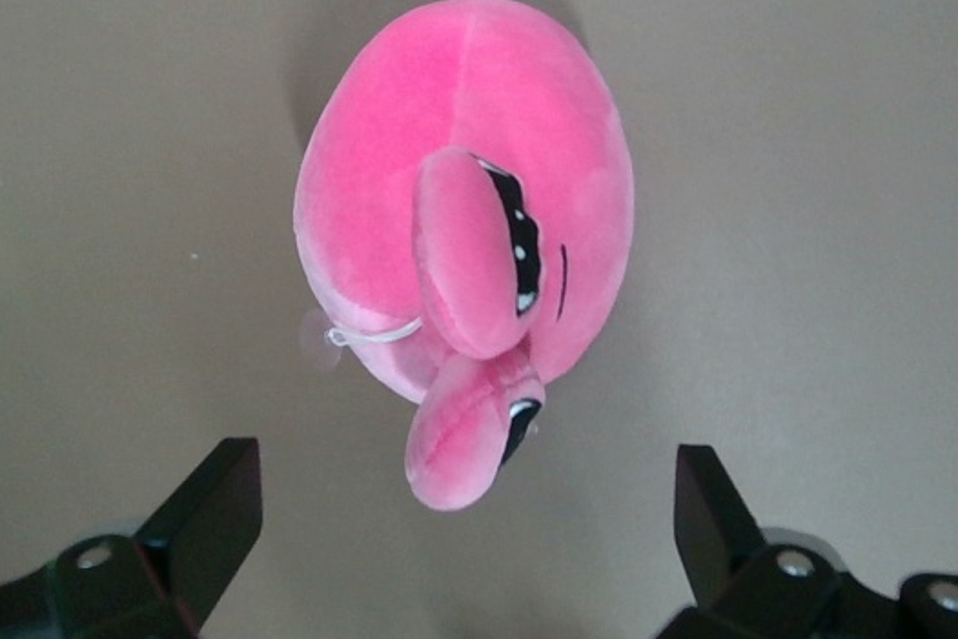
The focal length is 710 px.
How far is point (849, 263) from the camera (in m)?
0.392
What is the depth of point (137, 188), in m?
0.411
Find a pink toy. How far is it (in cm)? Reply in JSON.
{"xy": [472, 193], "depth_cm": 21.2}
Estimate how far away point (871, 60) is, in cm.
35.9
